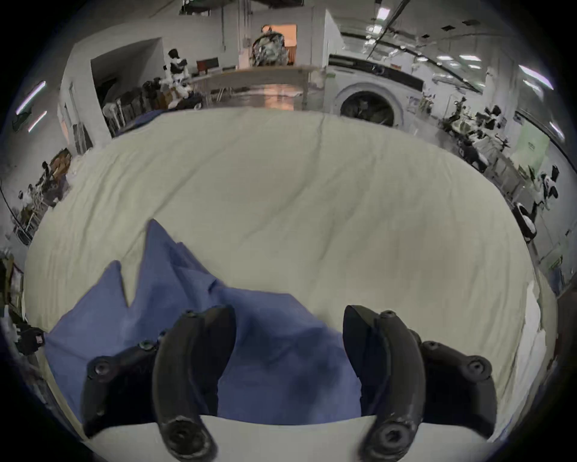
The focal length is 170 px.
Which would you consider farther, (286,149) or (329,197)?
(286,149)

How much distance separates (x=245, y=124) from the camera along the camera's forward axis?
1.307 ft

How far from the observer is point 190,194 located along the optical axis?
225 millimetres

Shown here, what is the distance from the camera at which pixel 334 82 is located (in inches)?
28.53

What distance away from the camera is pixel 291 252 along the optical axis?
17.2cm

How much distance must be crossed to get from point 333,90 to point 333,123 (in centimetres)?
65.3

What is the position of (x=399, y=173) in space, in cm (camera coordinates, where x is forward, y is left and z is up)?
(26.7, -21.0, 10.9)

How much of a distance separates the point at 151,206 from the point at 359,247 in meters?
0.301

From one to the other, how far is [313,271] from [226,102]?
189.36 inches

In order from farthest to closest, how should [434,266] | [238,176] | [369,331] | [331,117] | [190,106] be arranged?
1. [190,106]
2. [331,117]
3. [238,176]
4. [434,266]
5. [369,331]

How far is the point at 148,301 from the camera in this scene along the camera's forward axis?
0.126 m

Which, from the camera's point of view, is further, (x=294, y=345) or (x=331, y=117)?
(x=331, y=117)

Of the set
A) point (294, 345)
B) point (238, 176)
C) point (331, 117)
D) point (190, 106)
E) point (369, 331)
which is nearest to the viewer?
point (369, 331)

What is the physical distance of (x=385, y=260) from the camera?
0.543 feet

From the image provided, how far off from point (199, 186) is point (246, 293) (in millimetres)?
183

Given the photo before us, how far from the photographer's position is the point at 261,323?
126 millimetres

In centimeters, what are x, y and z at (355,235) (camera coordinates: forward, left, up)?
(18.4, -7.6, -0.5)

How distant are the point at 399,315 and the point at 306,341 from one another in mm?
95

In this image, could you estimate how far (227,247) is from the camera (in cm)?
17.4

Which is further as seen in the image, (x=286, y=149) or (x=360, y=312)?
(x=286, y=149)

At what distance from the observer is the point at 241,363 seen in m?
0.107

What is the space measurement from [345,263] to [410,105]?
3.695 ft

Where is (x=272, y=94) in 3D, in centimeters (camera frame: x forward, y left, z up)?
(365.3, 44.2, 368.6)
